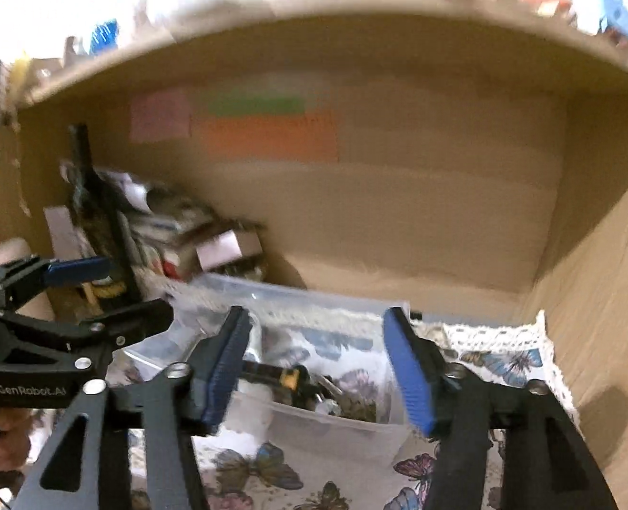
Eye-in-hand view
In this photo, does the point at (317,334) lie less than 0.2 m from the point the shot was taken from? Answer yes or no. No.
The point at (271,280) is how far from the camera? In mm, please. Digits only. 479
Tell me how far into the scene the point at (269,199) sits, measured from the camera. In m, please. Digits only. 0.422
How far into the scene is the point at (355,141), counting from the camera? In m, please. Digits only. 0.353
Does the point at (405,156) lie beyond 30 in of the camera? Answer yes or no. No.
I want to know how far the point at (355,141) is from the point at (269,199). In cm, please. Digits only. 15.0
